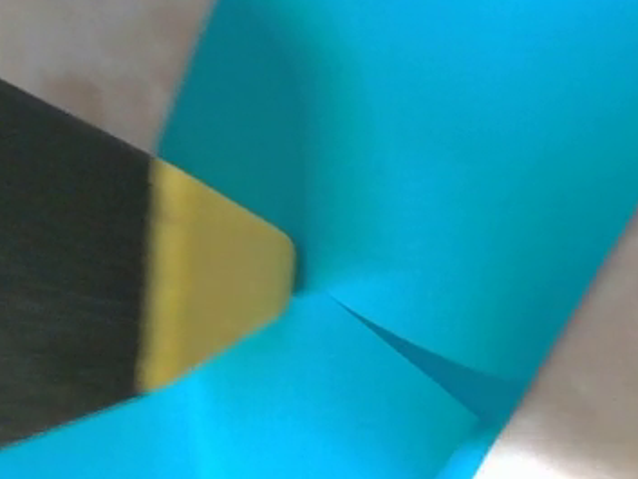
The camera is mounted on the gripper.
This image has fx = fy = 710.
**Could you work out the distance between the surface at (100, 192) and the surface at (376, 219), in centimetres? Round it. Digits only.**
5

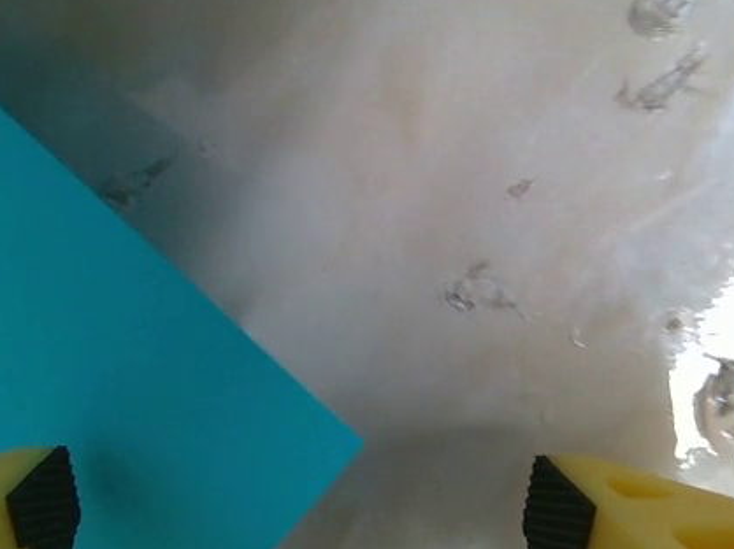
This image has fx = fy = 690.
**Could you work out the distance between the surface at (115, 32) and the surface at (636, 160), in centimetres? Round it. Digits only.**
8

